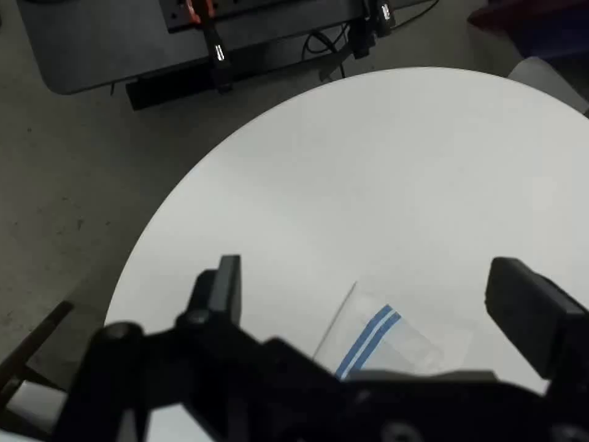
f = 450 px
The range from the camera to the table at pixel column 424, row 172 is 0.63 m.
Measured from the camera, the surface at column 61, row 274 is 1.41 m away.
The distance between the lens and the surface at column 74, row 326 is 1.44 m.
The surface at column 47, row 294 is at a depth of 1.41 m.
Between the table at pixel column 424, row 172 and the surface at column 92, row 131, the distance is 1.13 m.
